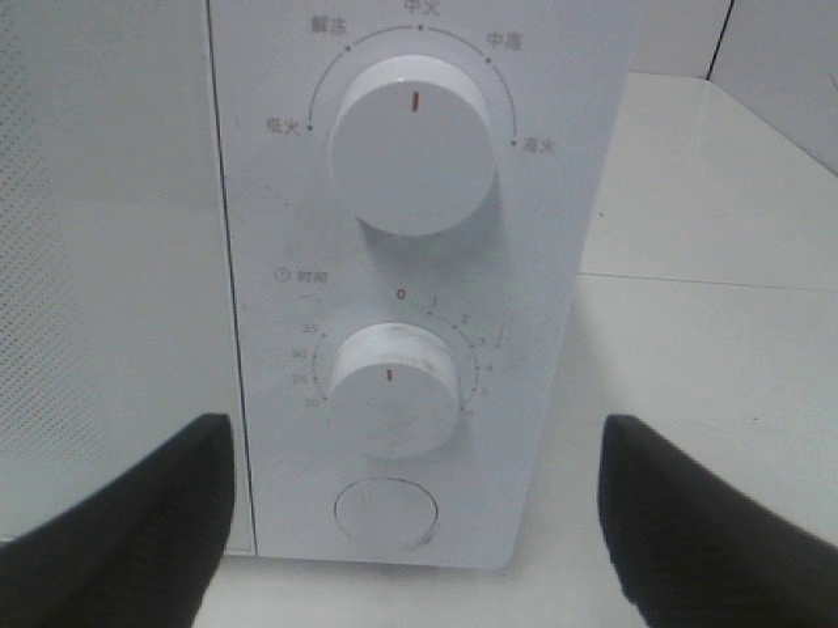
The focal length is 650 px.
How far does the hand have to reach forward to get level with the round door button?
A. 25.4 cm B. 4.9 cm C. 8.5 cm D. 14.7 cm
C. 8.5 cm
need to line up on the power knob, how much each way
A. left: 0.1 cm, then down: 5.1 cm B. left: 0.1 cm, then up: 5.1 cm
B. left: 0.1 cm, then up: 5.1 cm
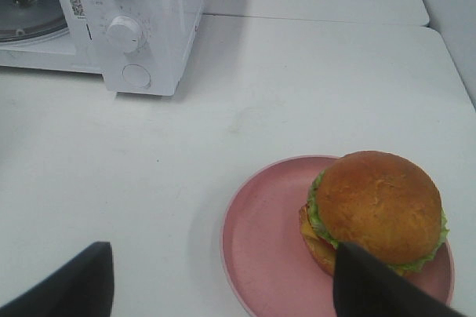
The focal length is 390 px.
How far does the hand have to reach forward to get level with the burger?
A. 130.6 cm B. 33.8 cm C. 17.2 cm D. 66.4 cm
C. 17.2 cm
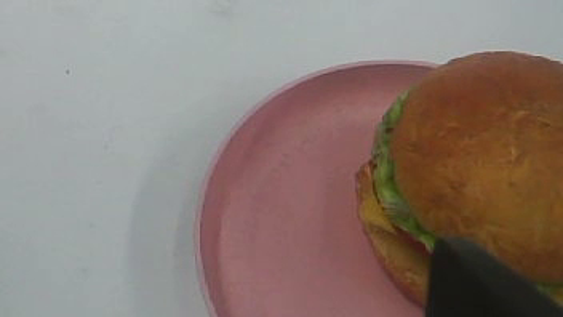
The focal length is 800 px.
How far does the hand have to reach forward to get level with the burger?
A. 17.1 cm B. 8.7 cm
A. 17.1 cm
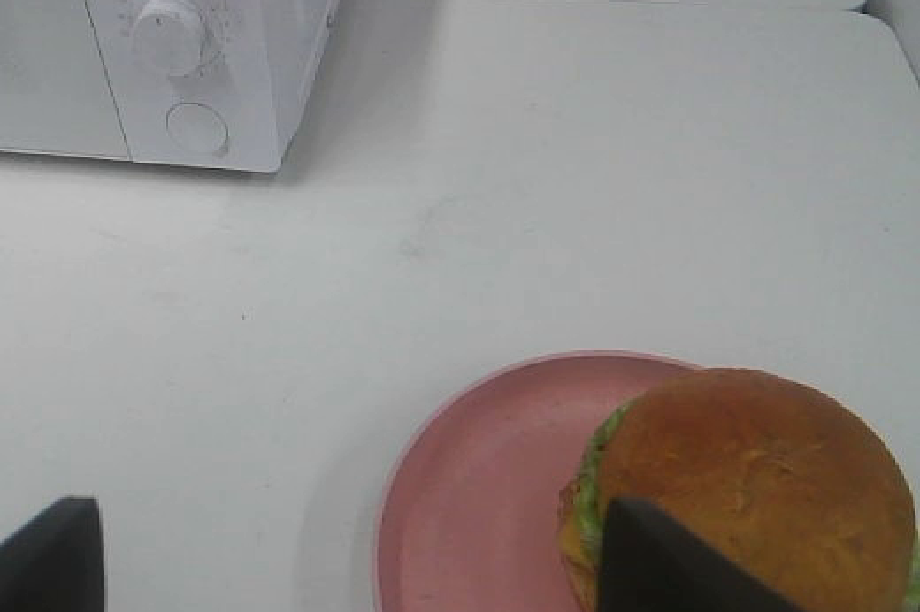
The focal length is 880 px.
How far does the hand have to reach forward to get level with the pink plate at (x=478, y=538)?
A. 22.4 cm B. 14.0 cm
A. 22.4 cm
